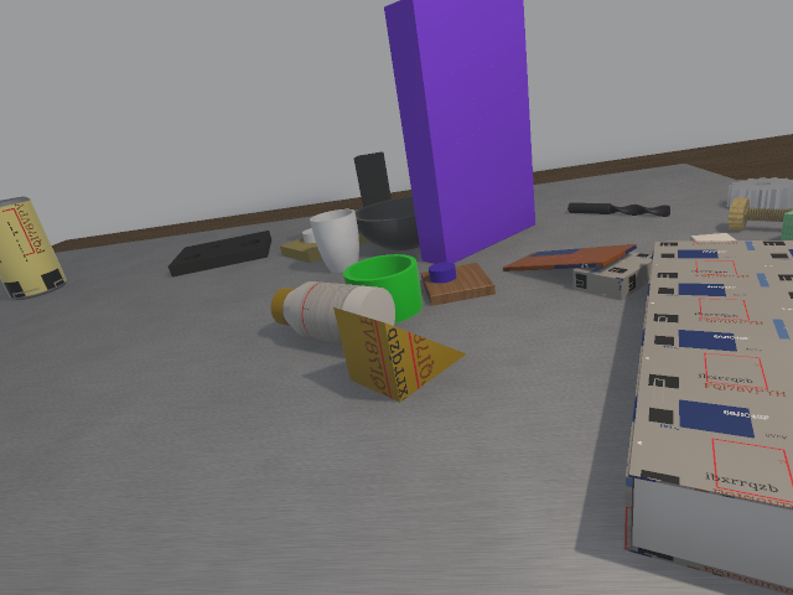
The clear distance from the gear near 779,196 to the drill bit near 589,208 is 5.6 cm.
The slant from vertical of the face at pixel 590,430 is 90°.
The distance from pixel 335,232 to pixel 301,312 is 16.2 cm.
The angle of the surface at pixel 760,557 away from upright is 0°.
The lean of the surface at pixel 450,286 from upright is 85°.
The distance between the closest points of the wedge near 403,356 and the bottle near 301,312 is 0.9 cm.
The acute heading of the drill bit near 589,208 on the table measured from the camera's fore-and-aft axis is 42°.
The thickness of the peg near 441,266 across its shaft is 2.4 cm.
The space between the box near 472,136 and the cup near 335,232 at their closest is 6.5 cm.
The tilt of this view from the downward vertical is 68°.
